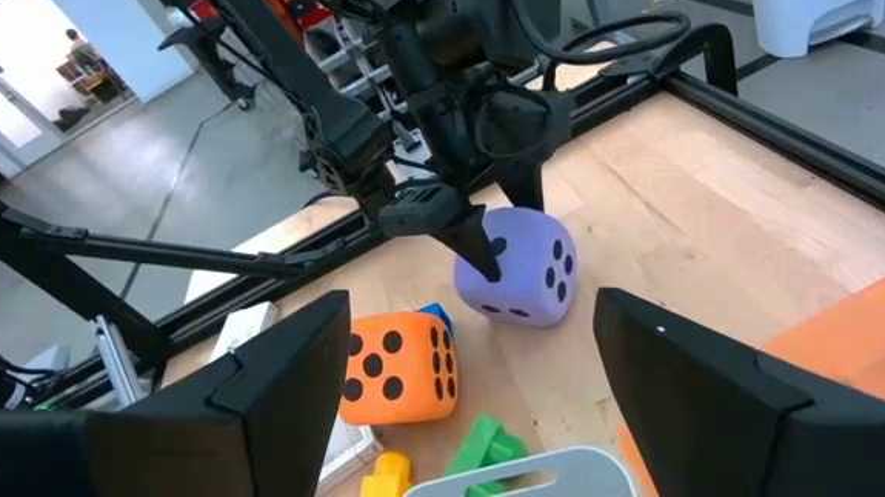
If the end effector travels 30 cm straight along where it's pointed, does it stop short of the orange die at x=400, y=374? No.
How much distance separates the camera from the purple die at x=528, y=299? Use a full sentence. The estimated depth of the purple die at x=528, y=299 from the camera is 37.8 cm.
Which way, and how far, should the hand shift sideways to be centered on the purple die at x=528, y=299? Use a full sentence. For the fingers to line up with the purple die at x=528, y=299, the hand should shift 7.0 cm right.
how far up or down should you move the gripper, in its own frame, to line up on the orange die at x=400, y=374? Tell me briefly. The gripper should go 17.2 cm down.
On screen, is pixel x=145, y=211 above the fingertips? Yes.
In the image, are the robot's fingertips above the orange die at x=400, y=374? Yes.
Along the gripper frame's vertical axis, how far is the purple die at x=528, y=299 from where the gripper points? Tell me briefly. It's 13.0 cm down in the gripper's frame.
